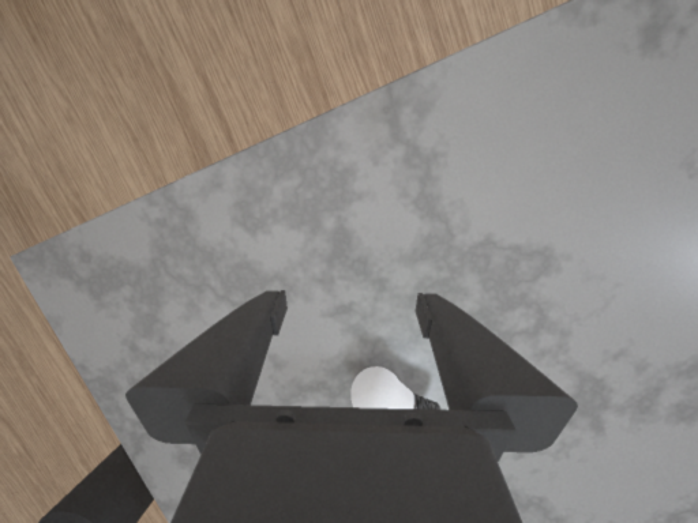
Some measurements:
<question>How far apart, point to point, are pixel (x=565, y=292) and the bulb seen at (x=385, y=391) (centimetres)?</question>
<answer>~17.4cm.</answer>
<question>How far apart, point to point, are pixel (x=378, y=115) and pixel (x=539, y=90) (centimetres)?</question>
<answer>~12.1cm.</answer>
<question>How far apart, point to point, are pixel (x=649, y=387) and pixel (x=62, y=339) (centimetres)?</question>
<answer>~56.4cm.</answer>
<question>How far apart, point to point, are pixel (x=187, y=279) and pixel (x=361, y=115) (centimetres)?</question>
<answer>~21.4cm.</answer>
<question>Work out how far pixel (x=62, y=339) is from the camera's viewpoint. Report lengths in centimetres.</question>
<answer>~27.6cm.</answer>
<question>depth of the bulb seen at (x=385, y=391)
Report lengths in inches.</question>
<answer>~8.5in.</answer>
